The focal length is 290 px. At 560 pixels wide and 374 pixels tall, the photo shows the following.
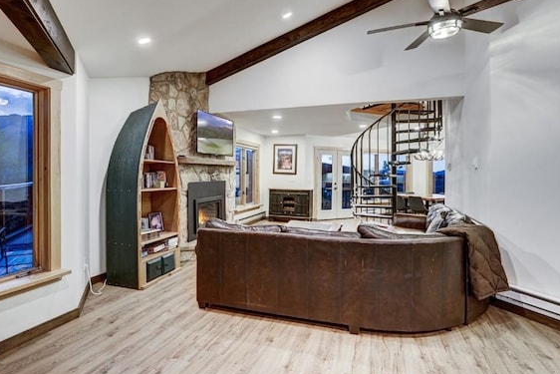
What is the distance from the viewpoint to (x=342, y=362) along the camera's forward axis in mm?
2112

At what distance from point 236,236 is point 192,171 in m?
2.11

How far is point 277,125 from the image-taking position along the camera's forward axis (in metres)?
6.09

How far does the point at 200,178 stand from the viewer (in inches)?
183

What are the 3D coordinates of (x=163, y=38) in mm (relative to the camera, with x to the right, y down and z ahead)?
(-1268, -1621, 3135)

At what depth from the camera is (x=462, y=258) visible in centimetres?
248

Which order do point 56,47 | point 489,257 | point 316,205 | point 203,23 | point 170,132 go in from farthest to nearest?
point 316,205 → point 170,132 → point 203,23 → point 489,257 → point 56,47

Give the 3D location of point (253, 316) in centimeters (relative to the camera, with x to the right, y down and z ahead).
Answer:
(-25, 120, 278)

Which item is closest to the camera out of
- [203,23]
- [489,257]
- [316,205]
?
[489,257]

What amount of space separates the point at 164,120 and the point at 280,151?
462 centimetres

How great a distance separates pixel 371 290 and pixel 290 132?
5.28 metres

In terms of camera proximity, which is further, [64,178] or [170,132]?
[170,132]

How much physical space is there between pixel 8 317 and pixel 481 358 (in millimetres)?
3465

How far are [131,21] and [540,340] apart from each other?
4.38 m

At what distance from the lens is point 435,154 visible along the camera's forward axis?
6247 millimetres

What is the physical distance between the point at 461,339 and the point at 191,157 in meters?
3.78

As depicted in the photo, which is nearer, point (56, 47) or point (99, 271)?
point (56, 47)

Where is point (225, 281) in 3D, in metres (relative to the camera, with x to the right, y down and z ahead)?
(-0.51, 0.88, 2.78)

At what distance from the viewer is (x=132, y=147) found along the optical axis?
10.8 feet

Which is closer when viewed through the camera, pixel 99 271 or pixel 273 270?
pixel 273 270

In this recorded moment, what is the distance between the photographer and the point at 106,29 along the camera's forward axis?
2573 millimetres

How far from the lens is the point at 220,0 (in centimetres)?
284

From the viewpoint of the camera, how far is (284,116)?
5074 millimetres
